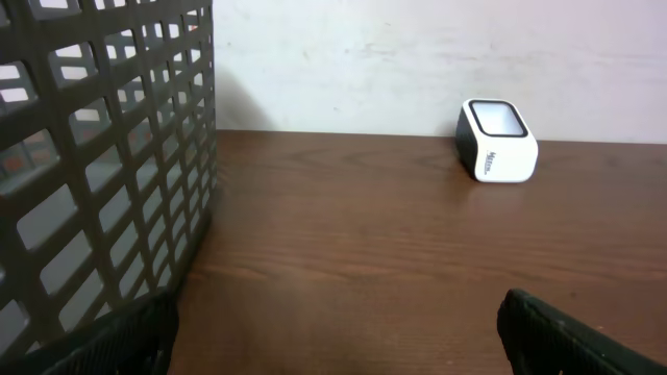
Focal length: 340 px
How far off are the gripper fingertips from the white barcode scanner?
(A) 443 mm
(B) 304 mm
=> A
